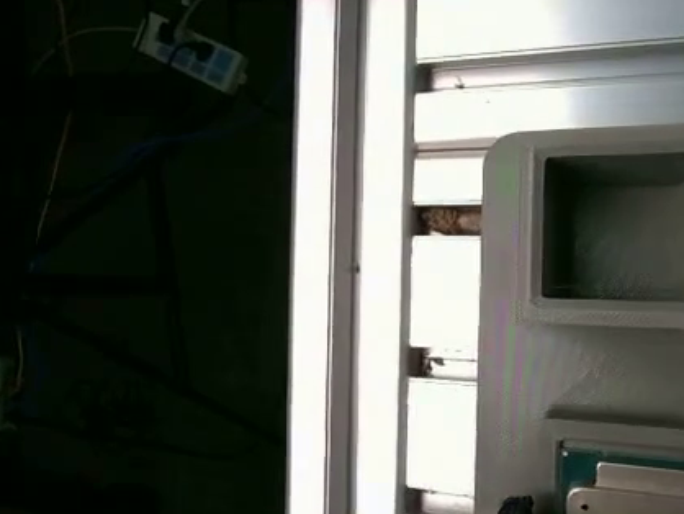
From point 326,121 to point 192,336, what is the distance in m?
1.005

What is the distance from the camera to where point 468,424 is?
5.95 inches

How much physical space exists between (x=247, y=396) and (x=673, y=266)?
990 millimetres

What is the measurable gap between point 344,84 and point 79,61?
1228mm

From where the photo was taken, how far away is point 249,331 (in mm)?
1074

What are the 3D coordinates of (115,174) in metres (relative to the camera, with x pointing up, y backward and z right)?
(0.148, -1.205, -0.407)

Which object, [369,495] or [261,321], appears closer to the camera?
[369,495]

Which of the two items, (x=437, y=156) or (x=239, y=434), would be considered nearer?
(x=437, y=156)

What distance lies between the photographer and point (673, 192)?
5.30 inches

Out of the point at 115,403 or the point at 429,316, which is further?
the point at 115,403

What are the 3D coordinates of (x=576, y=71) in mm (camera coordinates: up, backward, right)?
(43, -149, 55)

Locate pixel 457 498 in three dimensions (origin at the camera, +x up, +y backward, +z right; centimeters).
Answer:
(-5.8, -15.1, 2.8)

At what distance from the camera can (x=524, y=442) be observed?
0.144 meters

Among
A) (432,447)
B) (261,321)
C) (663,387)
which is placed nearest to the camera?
(663,387)

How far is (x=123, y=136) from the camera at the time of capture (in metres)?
1.200

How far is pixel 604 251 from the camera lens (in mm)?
140

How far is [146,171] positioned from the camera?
3.862 feet

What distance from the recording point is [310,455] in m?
0.158

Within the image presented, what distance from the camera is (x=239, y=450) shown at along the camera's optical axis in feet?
3.517

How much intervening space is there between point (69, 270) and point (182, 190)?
288 mm

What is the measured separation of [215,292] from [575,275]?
1.001m

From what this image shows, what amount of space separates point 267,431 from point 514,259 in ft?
3.150

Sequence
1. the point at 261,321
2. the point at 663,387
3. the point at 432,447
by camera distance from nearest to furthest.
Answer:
the point at 663,387, the point at 432,447, the point at 261,321
